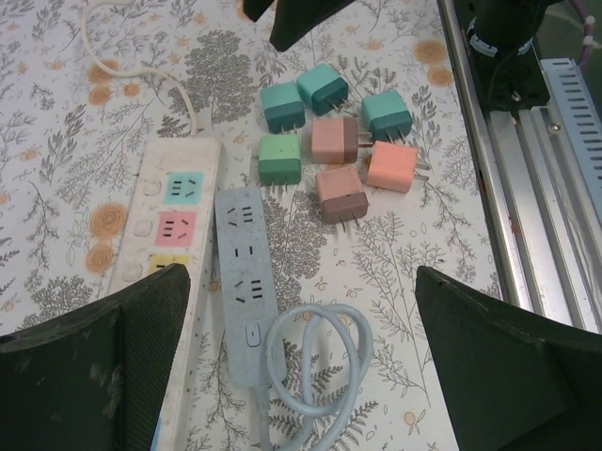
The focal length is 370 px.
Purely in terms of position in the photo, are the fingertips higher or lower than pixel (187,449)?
Higher
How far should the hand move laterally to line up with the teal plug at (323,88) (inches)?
Right: 0.9 in
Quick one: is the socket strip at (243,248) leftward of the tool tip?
Yes
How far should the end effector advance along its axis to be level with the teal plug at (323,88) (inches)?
11.1 in
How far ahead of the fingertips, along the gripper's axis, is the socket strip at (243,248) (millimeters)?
110 mm
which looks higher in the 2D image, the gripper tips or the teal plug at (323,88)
The teal plug at (323,88)
